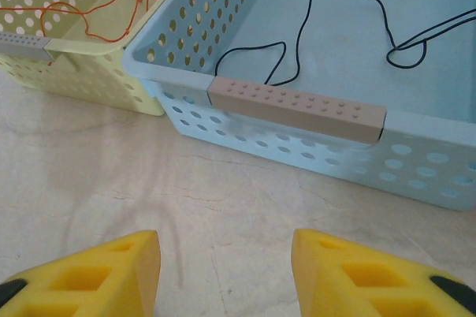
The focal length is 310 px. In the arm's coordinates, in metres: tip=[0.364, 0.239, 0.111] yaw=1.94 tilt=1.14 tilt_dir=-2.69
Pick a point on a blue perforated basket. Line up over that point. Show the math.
Blue perforated basket: pixel (286, 147)
Going straight down, the gripper lands at: (259, 302)
Error right in the image: about 0.027 m
Error up in the image: about 0.078 m
Image right, in the arm's axes = (cos(yaw), sin(yaw)) = (cos(1.94), sin(1.94)) = (-0.361, 0.933)
Image up, in the arm's axes = (-sin(yaw), cos(yaw)) = (-0.933, -0.361)
Move = error right * image right + error up * image up = 0.027 * (-0.361, 0.933) + 0.078 * (-0.933, -0.361) = (-0.083, -0.003) m
Target = tip + move = (0.364, 0.239) + (-0.083, -0.003) = (0.281, 0.236) m
Length of the move = sqrt((-0.083)^2 + (-0.003)^2) = 0.083 m
Lined up already (within 0.02 m)? 0.083 >= 0.02, so no
